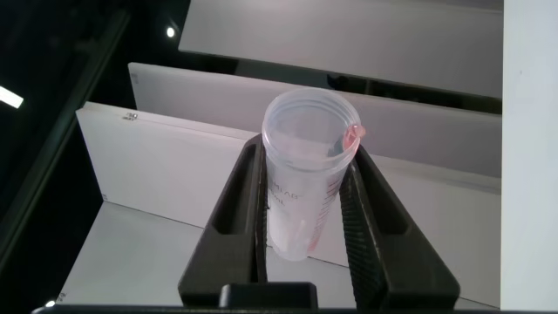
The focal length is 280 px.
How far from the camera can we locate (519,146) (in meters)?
0.281

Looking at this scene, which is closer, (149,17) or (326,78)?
(326,78)

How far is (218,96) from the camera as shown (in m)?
1.147

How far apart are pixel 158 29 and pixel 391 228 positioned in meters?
1.950

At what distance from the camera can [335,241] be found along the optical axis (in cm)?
91.0

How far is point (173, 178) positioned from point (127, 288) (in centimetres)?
47.2

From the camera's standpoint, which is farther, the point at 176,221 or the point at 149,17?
the point at 149,17

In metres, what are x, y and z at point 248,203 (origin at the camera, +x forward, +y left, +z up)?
(0.090, 0.008, -0.015)

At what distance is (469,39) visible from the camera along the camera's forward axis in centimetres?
130.1

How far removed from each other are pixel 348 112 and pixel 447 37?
60.89 inches

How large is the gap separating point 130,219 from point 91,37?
1.301 meters

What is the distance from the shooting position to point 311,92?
0.108 m

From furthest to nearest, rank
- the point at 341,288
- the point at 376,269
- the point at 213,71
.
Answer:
the point at 213,71 > the point at 341,288 > the point at 376,269

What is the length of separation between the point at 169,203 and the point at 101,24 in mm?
1417

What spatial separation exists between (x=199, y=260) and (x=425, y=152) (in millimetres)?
1052

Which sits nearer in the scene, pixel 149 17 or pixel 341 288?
pixel 341 288

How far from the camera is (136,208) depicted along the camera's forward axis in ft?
3.966

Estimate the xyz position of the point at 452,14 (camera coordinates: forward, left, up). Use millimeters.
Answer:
(1315, -842, 667)

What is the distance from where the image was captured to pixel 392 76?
1.338m

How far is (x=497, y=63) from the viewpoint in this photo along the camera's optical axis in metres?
1.273

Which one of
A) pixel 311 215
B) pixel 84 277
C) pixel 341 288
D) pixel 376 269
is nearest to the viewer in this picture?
pixel 376 269

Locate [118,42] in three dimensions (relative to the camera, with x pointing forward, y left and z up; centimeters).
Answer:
(164.7, 91.9, 66.9)

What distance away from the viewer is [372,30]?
4.483 feet
